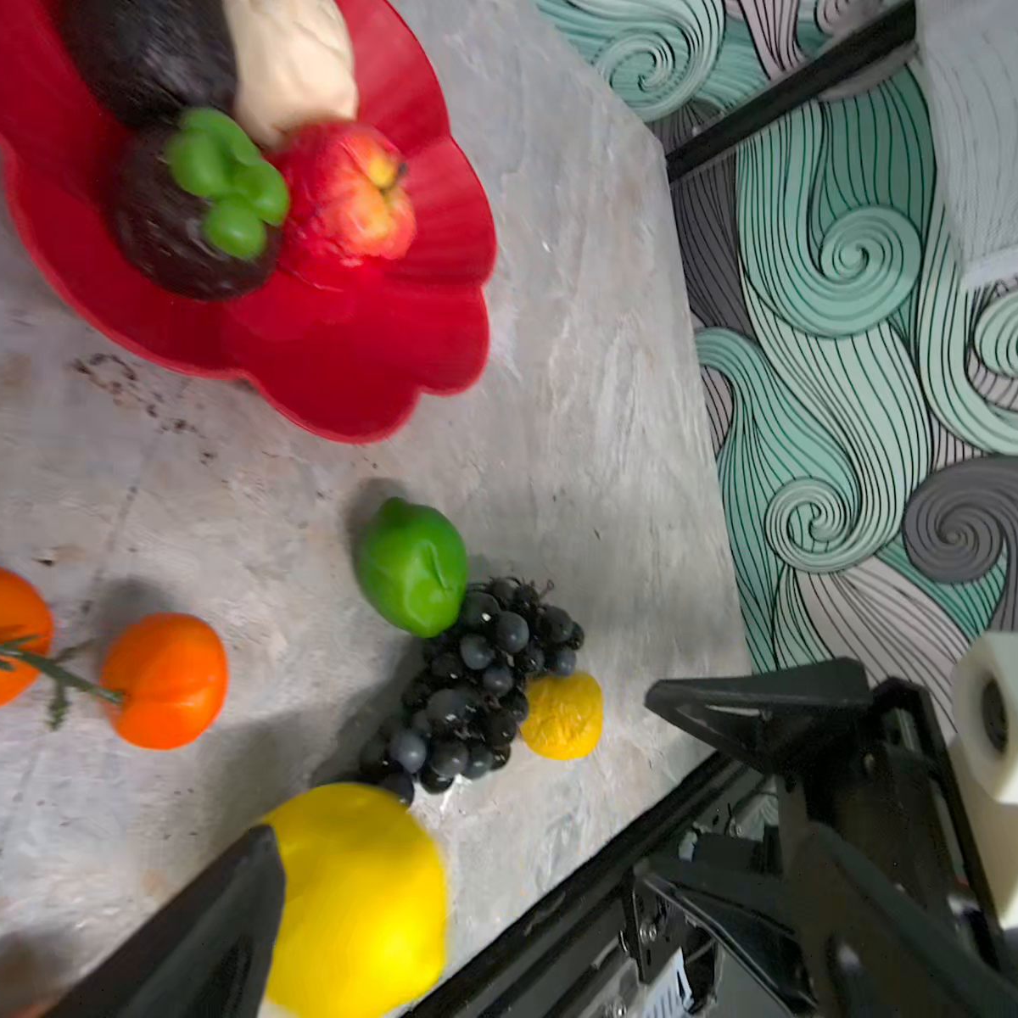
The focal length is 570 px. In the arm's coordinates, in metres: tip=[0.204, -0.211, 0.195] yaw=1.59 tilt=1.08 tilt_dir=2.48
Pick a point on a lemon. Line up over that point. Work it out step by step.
Lemon: pixel (357, 959)
Where the gripper would land: (133, 776)
Error right in the image ≈ 0.044 m
Error up in the image ≈ -0.048 m
Image right, in the arm's axes = (cos(yaw), sin(yaw)) = (cos(1.59), sin(1.59)) = (-0.019, 1.000)
Image up, in the arm's axes = (-sin(yaw), cos(yaw)) = (-1.000, -0.019)
Move = error right * image right + error up * image up = 0.044 * (-0.019, 1.000) + (-0.048) * (-1.000, -0.019) = (0.047, 0.045) m
New position = tip + move = (0.204, -0.211) + (0.047, 0.045) = (0.251, -0.166) m
Distance to move = sqrt(0.047^2 + 0.045^2) = 0.065 m
Lined up already (within 0.02 m)? 0.065 >= 0.02, so no
